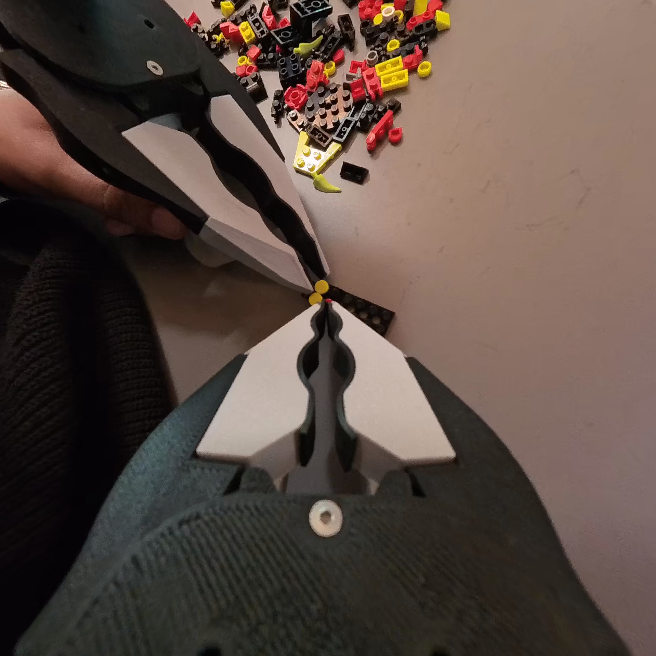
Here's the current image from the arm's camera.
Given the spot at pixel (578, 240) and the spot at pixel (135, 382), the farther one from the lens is the spot at pixel (135, 382).
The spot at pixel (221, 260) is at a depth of 15.8 centimeters.
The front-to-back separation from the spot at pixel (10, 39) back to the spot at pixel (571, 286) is 4.6 centimeters.
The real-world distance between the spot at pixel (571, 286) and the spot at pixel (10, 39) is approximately 24.4 centimeters.
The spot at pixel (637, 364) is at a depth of 12.7 centimeters.
